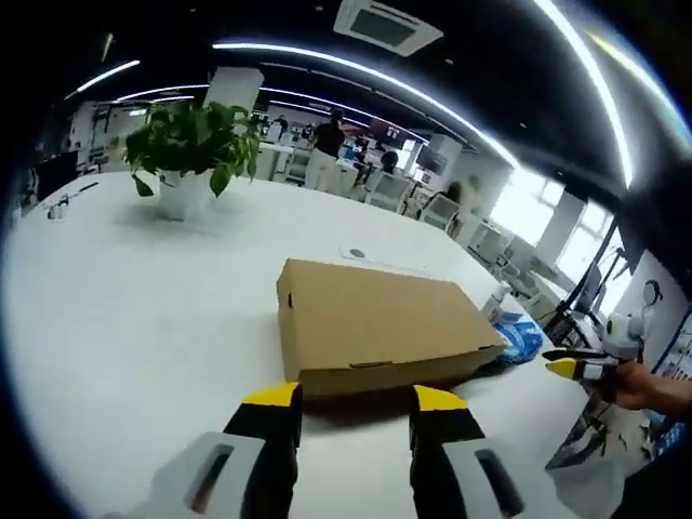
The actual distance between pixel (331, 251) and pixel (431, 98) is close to 438 cm.
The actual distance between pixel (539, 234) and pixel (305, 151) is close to 423 cm.
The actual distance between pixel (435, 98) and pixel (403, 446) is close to 481 cm.
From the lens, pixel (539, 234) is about 321 cm away.
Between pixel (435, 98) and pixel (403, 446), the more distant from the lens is pixel (435, 98).
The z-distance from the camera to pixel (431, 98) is 302 cm.
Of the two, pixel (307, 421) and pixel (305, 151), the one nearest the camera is pixel (307, 421).
